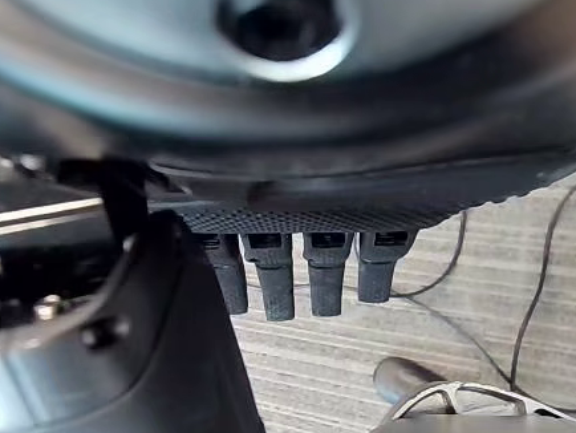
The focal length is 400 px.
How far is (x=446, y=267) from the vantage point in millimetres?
599

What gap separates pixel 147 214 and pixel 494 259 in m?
0.617

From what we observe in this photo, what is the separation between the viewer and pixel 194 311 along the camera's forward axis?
6.7 cm

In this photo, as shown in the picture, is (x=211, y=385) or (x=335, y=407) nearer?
(x=211, y=385)

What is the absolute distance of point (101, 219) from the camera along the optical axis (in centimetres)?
6.0

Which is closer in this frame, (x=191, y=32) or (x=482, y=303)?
(x=191, y=32)

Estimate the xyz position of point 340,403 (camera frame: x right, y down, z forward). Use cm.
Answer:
(8.1, 28.7, 58.8)

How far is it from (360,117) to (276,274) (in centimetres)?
10.4

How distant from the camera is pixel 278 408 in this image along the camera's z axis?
60.9cm

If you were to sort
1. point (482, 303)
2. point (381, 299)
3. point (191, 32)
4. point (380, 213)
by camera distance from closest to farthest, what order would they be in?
point (191, 32) < point (380, 213) < point (381, 299) < point (482, 303)

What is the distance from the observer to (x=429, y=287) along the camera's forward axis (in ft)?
1.963

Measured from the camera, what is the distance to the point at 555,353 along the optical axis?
21.00 inches

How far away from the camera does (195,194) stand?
2.99 inches

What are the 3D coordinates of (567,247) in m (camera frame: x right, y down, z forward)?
(0.405, 0.046, 0.570)

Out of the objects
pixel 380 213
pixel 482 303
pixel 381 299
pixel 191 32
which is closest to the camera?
pixel 191 32

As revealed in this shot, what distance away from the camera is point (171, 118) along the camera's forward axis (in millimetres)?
55

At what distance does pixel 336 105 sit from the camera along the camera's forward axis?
5.5cm

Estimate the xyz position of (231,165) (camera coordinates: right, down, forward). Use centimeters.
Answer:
(-0.9, -0.8, 6.3)

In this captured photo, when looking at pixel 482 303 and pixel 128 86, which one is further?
pixel 482 303

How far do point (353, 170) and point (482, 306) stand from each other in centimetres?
59.5

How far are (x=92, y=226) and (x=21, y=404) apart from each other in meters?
0.025
